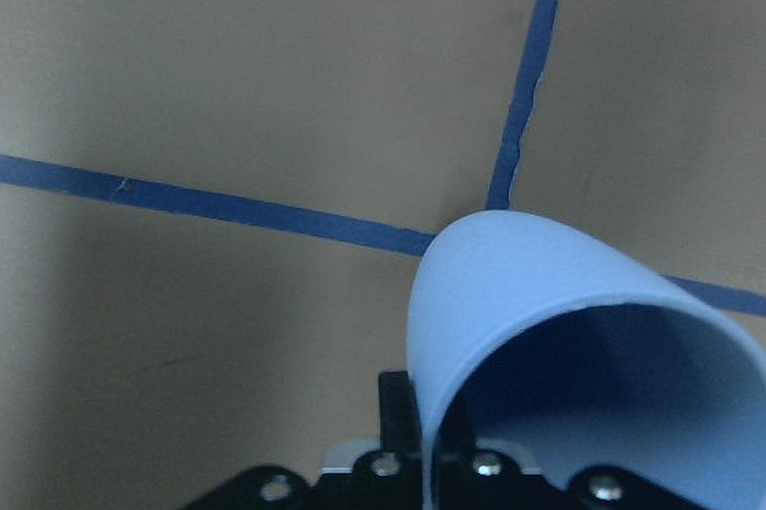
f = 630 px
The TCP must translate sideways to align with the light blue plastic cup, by 0.06 m right.
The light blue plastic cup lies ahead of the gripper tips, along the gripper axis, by 0.04 m.
